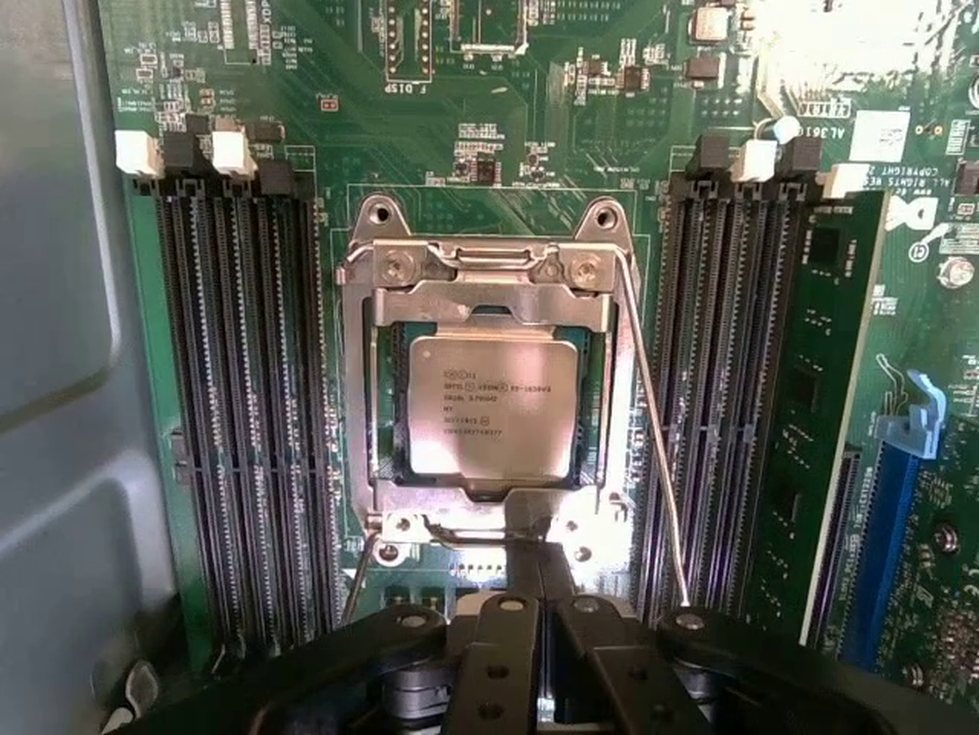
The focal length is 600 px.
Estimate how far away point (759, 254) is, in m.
0.15
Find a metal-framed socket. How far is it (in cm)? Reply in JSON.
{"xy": [487, 271], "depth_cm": 14.7}
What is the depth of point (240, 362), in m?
0.16
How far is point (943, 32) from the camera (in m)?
0.14
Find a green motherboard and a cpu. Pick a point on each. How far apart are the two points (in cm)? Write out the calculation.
Green motherboard: pixel (505, 124), depth ≈ 14.5 cm
Cpu: pixel (490, 405), depth ≈ 15.7 cm
Difference in the image plane ≈ 6.8 cm
Depth difference = 15.7 − 14.5 = 1.2 cm
Total distance = √(difference in the image plane² + depth difference²) = √(6.8² + 1.2²) = 6.9 cm
